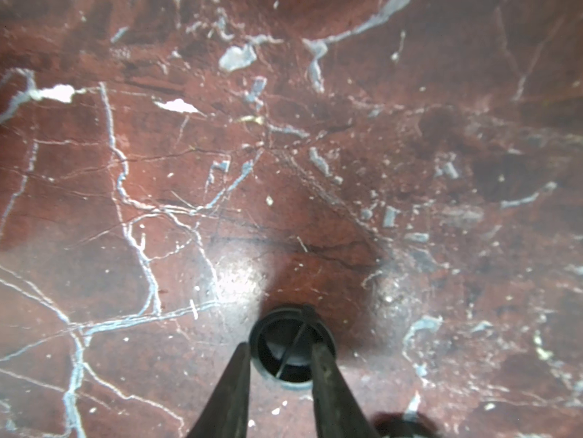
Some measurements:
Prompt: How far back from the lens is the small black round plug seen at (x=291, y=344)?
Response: 10.4 centimeters.

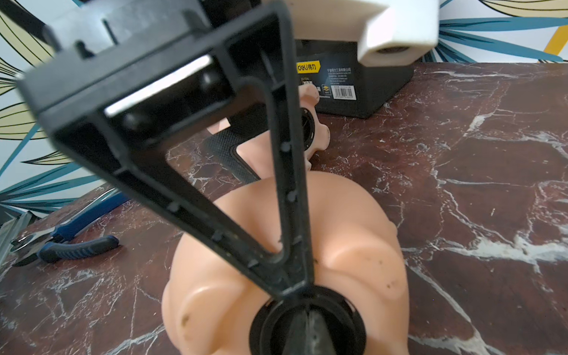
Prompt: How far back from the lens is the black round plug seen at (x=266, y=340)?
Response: 8.9 centimeters.

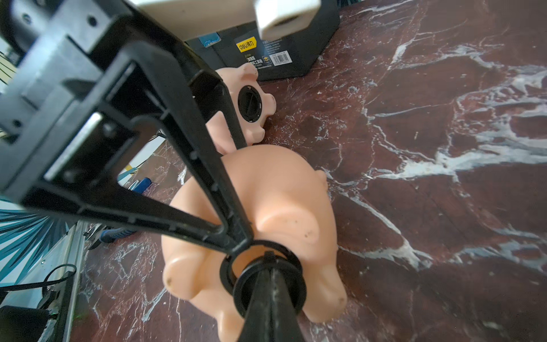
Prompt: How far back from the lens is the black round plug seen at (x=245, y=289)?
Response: 8.9 centimeters.

